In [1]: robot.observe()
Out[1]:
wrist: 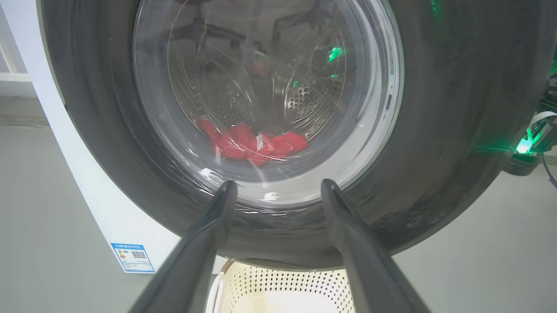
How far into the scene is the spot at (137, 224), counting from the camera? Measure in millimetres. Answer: The picture puts the spot at (137, 224) at a depth of 410 mm.
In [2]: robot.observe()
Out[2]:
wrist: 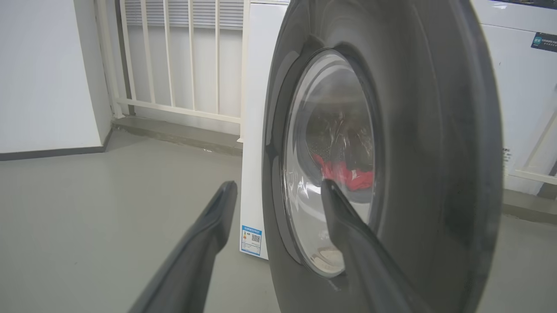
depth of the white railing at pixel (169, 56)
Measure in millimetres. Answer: Looking through the camera, the white railing at pixel (169, 56) is about 1342 mm away.
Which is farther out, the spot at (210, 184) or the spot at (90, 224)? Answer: Comparing the spot at (210, 184) with the spot at (90, 224), the object at greater depth is the spot at (210, 184).
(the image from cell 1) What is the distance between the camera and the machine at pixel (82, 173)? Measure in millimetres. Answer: From where the picture was taken, the machine at pixel (82, 173) is about 336 mm away.
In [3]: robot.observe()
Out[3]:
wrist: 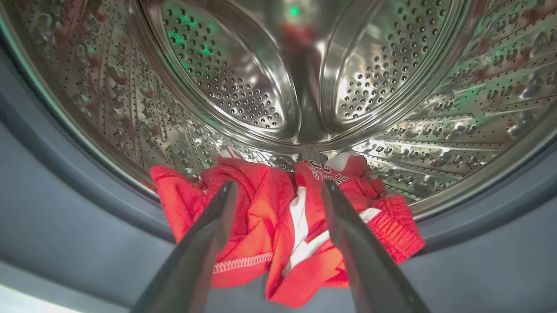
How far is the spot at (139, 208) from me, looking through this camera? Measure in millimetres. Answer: The estimated depth of the spot at (139, 208) from the camera is 170 mm.
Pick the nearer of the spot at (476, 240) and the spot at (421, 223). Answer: Comparing how far the spot at (476, 240) and the spot at (421, 223) are from the camera, the nearer is the spot at (476, 240).
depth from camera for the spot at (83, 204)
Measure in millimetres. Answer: Relative to the camera, the spot at (83, 204) sits at a depth of 145 mm.
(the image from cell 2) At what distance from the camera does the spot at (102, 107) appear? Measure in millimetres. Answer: The camera sees the spot at (102, 107) at a depth of 1383 mm.
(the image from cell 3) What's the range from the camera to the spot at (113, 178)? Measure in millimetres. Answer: The camera is separated from the spot at (113, 178) by 167 mm.
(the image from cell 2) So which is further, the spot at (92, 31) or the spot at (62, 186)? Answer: Between the spot at (92, 31) and the spot at (62, 186), the object deeper in the scene is the spot at (92, 31).
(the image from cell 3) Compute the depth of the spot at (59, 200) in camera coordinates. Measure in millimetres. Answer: In camera coordinates, the spot at (59, 200) has a depth of 135 mm.
